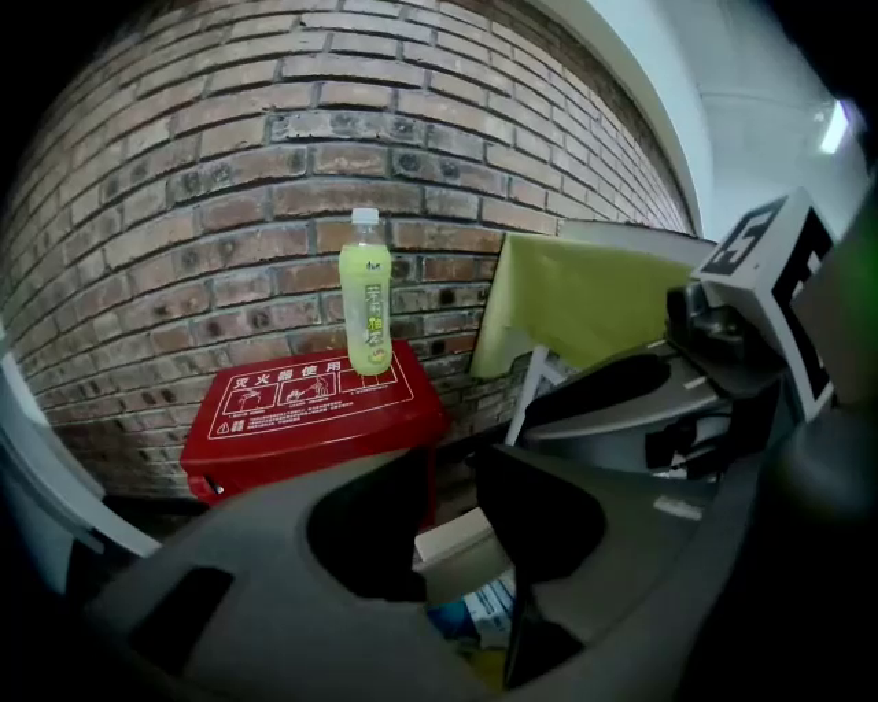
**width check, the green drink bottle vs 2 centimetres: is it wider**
yes

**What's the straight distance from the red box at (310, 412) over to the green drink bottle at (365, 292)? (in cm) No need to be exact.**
roughly 17 centimetres

